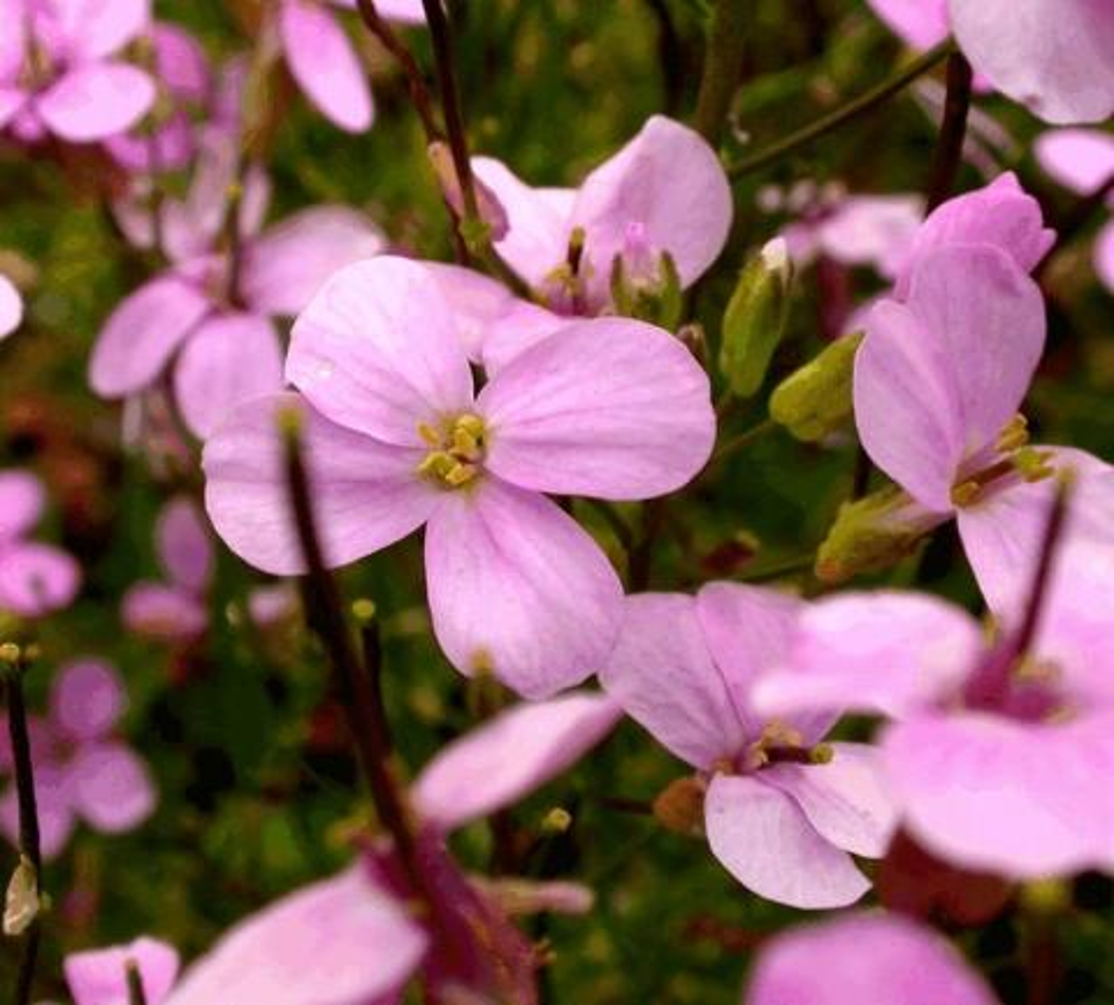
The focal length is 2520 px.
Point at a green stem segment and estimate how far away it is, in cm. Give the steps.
Position in the image: (843, 112)
Opposite edges: (732, 177), (952, 49)
Size in the image = sqrt((952 - 732)^2 + (177 - 49)^2) = 255 px
Actual size: about 1.1 cm
Distance from the camera = focal length * actual size / size in the image = 2520 * 1.1 / 255 = 10.9 cm
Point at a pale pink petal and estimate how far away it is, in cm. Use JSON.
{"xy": [948, 367], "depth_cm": 9.0}
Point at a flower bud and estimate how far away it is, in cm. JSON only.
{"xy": [755, 319], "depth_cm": 9.7}
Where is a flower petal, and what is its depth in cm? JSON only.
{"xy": [599, 411], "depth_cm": 9.1}
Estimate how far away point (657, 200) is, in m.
0.099
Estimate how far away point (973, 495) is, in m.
0.093
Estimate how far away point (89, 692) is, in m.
0.139
